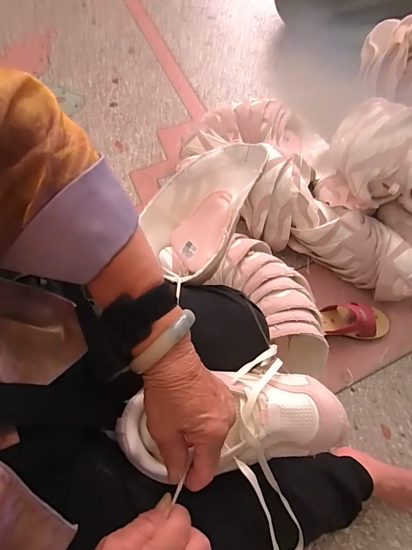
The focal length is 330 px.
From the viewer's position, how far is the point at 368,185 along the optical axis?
0.707 meters

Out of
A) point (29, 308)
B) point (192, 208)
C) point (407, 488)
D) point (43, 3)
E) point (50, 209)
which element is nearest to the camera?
point (50, 209)

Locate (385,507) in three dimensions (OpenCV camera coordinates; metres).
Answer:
(0.364, 0.470, 0.610)

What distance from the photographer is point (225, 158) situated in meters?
0.484

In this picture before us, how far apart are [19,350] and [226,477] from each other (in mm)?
268

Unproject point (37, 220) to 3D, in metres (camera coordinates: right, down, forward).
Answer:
(-0.113, -0.036, 0.239)

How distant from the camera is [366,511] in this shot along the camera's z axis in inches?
23.89

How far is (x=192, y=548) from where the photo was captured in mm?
230

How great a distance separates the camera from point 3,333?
0.912ft

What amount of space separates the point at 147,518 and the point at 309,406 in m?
0.191

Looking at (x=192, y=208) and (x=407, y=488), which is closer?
(x=192, y=208)

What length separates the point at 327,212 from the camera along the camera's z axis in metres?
0.834

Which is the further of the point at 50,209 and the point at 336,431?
the point at 336,431

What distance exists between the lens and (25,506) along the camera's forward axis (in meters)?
0.260

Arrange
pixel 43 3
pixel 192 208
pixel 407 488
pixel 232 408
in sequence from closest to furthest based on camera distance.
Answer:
1. pixel 232 408
2. pixel 192 208
3. pixel 407 488
4. pixel 43 3

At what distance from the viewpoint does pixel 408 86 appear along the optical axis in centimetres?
84.4

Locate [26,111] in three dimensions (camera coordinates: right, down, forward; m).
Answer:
(-0.113, -0.104, 0.228)

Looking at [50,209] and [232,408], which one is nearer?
[50,209]

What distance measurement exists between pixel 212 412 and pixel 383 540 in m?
0.631

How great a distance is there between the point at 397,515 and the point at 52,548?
0.659 meters

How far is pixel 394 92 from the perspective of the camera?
2.911 ft

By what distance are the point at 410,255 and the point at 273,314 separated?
1.174 feet

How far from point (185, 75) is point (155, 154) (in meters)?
0.372
